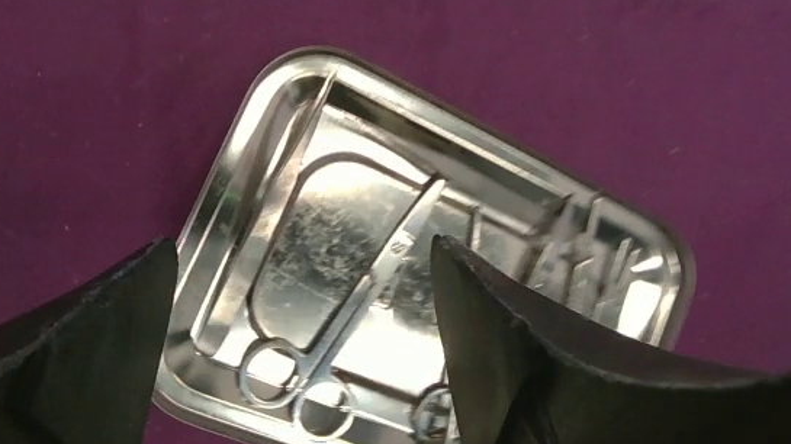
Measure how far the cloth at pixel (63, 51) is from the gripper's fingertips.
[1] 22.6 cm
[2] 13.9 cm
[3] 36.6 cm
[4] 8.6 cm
[2]
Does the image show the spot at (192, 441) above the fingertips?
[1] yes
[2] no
[2]
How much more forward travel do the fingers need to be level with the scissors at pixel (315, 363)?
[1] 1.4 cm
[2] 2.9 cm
[1]
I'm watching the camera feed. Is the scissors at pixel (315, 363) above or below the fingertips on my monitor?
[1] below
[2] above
[1]
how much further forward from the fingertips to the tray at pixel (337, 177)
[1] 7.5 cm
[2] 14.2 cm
[1]
